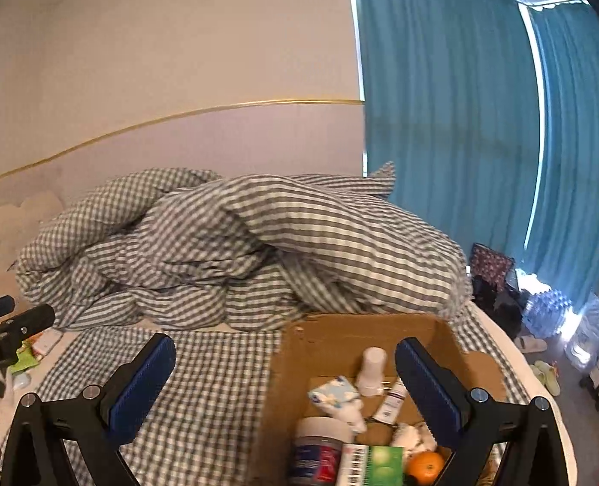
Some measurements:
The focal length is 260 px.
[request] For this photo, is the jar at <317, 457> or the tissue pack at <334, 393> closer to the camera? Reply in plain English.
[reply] Between the tissue pack at <334, 393> and the jar at <317, 457>, the nearer to the camera turns out to be the jar.
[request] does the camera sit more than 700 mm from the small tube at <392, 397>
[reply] no
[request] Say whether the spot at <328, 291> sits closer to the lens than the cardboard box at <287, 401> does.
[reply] no
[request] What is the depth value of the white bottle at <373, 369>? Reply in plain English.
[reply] The camera sees the white bottle at <373, 369> at a depth of 37.4 cm.
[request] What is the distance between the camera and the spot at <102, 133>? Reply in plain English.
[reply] The spot at <102, 133> sits 116.9 cm from the camera.
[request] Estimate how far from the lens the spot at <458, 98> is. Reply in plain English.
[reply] Looking through the camera, the spot at <458, 98> is about 125.1 cm away.
